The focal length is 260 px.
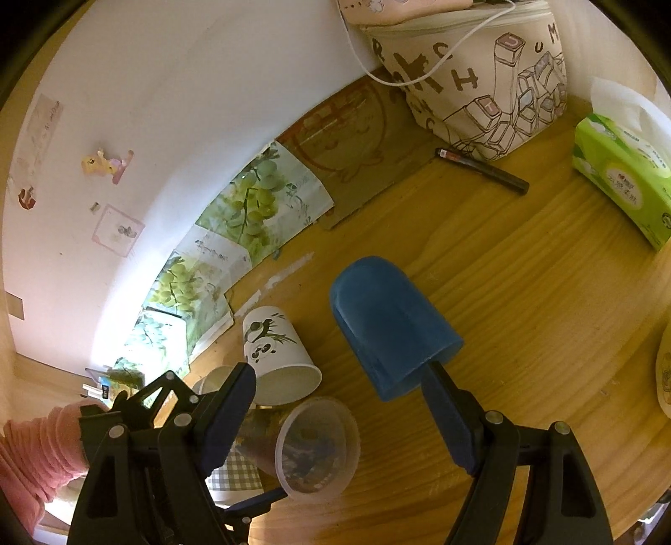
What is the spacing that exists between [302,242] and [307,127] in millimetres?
147

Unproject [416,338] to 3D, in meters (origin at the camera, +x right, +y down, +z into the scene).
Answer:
(0.048, 0.026, 0.154)

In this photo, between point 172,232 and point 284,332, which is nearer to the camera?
point 284,332

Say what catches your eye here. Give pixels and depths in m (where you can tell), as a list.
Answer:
- blue cup [391,323]: 0.166 m
- green tissue pack [624,175]
- pen [482,169]: 0.209 m
- lettered bag [478,79]

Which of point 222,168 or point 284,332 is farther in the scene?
point 222,168

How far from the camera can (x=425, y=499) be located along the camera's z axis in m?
0.156

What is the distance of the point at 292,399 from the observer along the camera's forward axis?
0.247m

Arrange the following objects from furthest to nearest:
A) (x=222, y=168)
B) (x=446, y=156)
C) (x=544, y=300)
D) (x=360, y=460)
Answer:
(x=222, y=168), (x=446, y=156), (x=360, y=460), (x=544, y=300)

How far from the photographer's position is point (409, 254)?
238 millimetres

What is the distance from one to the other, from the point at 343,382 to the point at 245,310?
184mm

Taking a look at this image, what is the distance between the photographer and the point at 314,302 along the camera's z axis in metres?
0.282

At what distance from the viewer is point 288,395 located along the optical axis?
0.245 m

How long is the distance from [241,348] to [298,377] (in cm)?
13.0

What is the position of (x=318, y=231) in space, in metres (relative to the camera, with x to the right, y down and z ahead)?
(-0.026, -0.080, 0.315)

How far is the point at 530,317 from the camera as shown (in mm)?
162

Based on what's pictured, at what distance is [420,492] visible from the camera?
0.528 ft

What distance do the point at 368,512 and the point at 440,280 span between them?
0.222m

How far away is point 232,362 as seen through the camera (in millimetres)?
331
